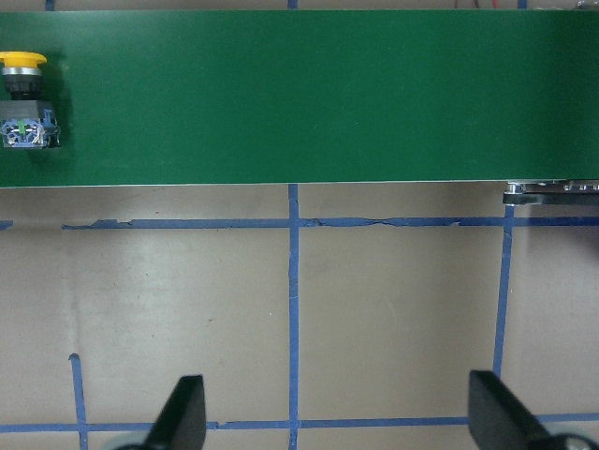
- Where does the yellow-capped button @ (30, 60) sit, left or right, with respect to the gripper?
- left
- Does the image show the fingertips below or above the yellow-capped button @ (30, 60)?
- below
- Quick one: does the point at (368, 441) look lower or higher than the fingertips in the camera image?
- lower
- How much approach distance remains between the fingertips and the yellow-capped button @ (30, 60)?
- 217 millimetres
